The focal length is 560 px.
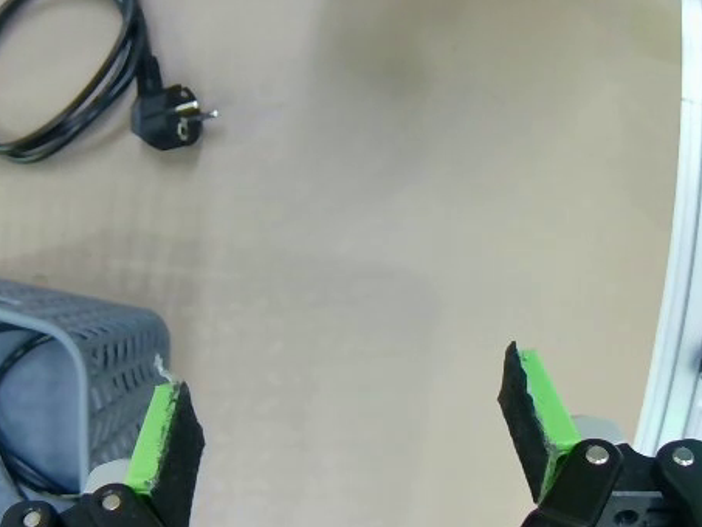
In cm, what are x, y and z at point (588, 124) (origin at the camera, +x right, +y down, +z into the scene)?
(14.8, -8.6, 32.3)

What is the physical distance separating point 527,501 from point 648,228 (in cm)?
19.3

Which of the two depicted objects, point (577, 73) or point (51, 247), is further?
point (51, 247)

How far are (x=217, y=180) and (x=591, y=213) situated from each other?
23.1 centimetres

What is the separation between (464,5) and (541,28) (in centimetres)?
5.2

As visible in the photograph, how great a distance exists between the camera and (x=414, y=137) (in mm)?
329

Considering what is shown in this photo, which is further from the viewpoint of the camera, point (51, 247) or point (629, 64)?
point (51, 247)

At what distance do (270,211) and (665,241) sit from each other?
0.827 ft

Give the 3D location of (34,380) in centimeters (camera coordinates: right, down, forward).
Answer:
(-22.0, 8.3, 34.4)

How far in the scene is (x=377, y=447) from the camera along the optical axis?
33.8 centimetres

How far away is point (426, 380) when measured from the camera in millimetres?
335

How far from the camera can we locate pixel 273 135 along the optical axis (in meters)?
0.333

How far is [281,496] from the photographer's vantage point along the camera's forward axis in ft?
1.124

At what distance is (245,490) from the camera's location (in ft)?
1.128

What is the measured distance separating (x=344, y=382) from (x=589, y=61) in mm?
255

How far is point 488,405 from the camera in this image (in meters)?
0.334

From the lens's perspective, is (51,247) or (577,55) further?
(51,247)

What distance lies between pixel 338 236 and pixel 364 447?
0.432ft

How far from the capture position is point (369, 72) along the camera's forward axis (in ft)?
1.076

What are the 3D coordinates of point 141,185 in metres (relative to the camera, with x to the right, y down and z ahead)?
(-0.133, -0.049, 0.338)

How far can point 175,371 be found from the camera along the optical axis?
34.3cm
